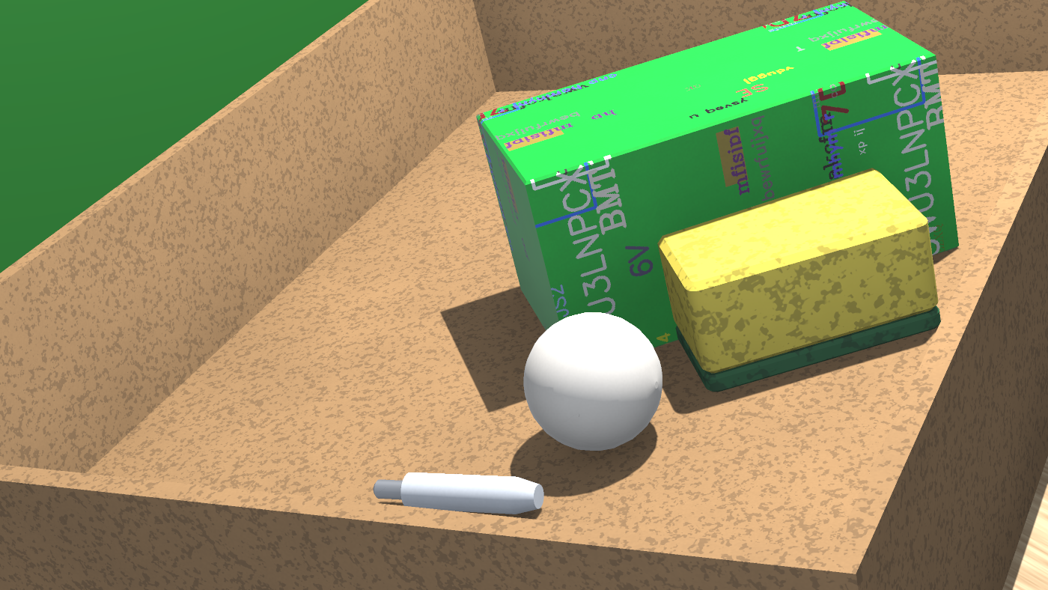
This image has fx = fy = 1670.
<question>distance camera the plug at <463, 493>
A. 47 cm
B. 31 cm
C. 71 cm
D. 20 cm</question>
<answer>A</answer>
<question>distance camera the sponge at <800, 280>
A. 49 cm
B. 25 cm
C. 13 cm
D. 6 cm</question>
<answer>A</answer>
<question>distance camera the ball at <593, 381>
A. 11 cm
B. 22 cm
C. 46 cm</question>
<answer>C</answer>
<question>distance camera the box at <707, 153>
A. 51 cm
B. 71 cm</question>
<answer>A</answer>
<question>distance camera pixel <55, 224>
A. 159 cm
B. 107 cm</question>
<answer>B</answer>
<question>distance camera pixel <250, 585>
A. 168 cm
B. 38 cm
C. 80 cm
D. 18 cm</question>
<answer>B</answer>
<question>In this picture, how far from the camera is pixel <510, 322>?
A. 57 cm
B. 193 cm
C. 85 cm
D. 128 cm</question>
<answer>A</answer>
